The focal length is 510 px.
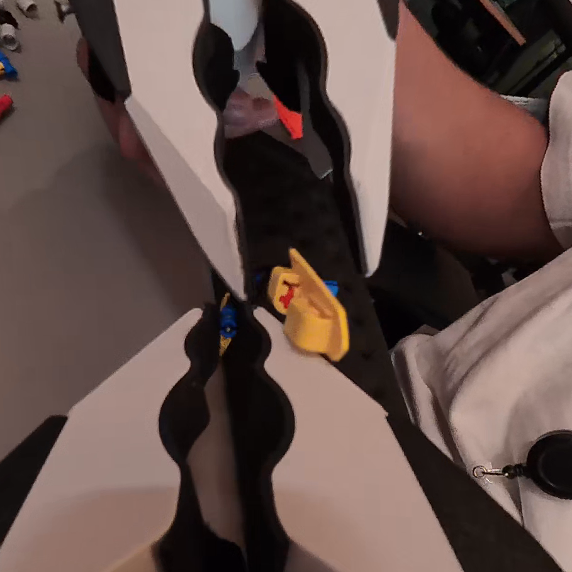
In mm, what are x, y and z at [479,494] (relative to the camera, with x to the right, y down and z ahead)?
(30, 34, 79)

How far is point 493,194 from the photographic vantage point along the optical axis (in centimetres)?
39.8

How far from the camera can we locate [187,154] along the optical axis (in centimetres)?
14.4

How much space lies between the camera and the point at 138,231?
23.1 centimetres

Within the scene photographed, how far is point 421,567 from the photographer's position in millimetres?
66

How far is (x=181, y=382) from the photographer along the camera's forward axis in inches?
3.93

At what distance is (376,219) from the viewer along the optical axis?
15.1 centimetres

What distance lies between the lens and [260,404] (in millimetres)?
108

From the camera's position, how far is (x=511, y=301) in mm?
338

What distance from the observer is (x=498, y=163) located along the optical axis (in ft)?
1.285
